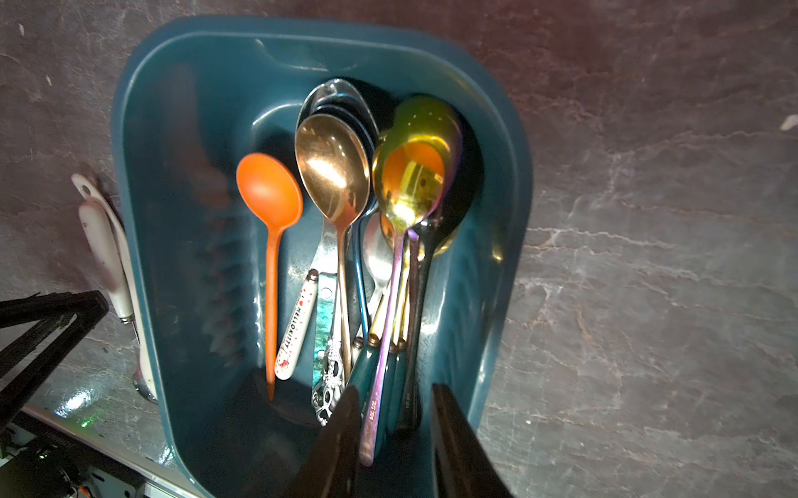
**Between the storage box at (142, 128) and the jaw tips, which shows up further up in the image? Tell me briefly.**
In the image, the storage box at (142, 128) appears further up.

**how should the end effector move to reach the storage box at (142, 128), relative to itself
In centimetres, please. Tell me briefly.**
10.6 cm to the left, 7.6 cm up and 6.0 cm forward in the hand's frame.

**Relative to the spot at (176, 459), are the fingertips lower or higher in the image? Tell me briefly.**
In the image, the fingertips appear higher than the spot at (176, 459).

